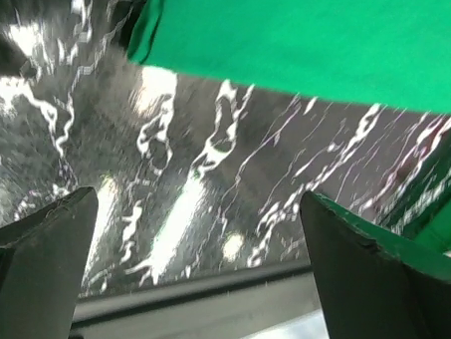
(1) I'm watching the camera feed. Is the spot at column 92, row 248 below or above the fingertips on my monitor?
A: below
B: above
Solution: A
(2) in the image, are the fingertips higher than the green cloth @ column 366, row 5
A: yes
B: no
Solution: B
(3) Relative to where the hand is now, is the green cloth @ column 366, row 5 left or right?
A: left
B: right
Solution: B
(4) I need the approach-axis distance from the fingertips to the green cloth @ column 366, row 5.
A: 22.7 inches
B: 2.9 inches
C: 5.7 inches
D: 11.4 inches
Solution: C
